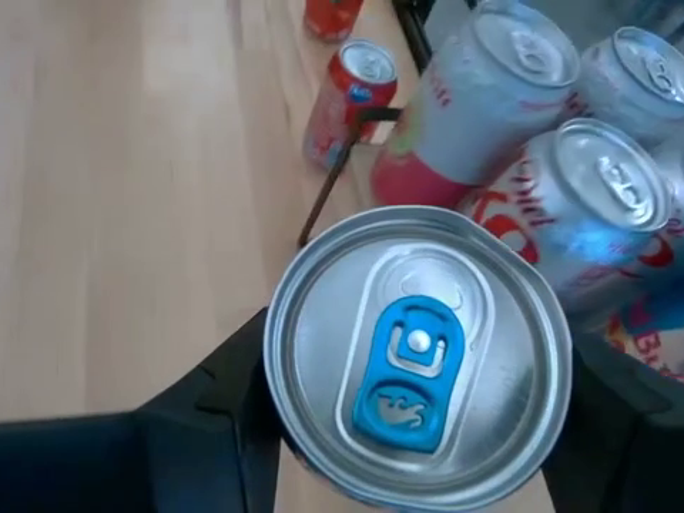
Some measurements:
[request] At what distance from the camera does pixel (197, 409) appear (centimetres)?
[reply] 6.3
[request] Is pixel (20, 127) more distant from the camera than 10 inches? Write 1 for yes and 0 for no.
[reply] 1
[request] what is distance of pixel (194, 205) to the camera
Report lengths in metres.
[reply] 0.418
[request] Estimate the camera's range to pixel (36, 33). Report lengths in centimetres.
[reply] 45.0
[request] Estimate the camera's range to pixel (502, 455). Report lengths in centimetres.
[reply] 7.6
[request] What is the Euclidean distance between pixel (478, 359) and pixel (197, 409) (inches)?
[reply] 1.9
